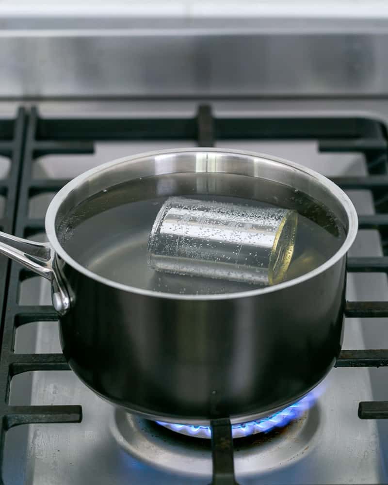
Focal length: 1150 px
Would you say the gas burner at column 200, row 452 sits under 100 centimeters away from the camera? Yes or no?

yes

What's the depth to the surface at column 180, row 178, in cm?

84.6 centimeters

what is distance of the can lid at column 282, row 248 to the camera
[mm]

778 millimeters

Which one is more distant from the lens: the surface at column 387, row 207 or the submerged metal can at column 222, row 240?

the surface at column 387, row 207

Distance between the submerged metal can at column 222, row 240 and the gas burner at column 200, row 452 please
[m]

0.142 meters

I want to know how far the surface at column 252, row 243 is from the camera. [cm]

77.6 centimeters

